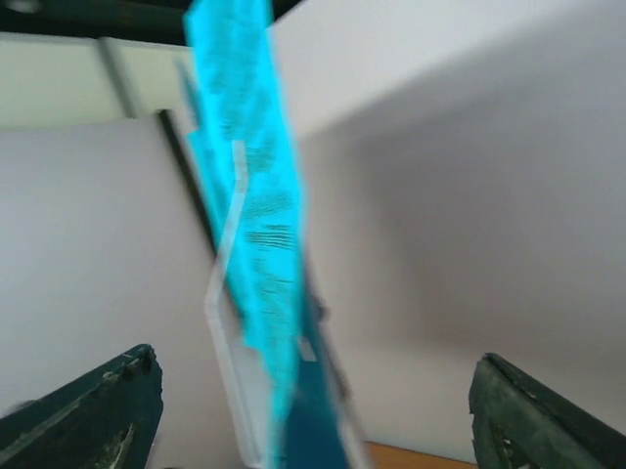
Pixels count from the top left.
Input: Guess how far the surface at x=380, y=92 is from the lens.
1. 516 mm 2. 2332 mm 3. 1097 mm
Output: 1.
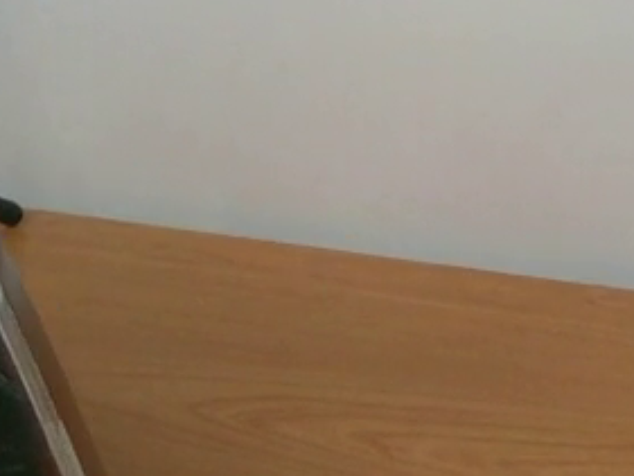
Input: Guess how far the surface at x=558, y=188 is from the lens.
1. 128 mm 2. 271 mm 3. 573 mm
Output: 3.
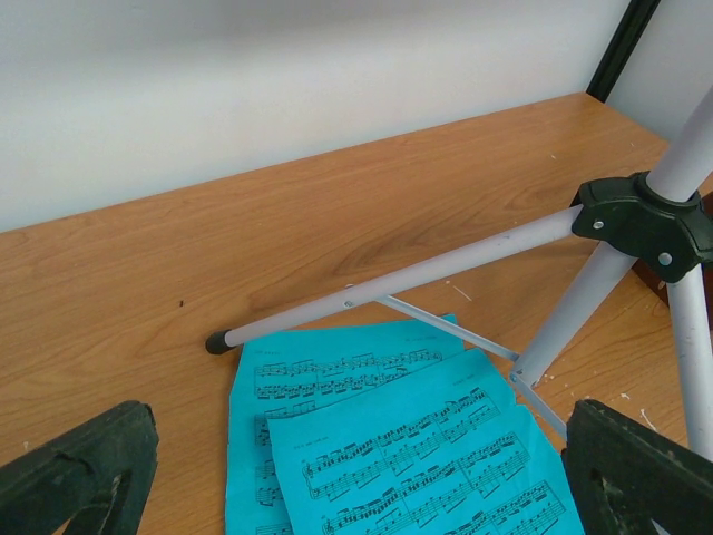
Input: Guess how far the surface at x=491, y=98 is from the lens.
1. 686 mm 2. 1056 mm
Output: 1.
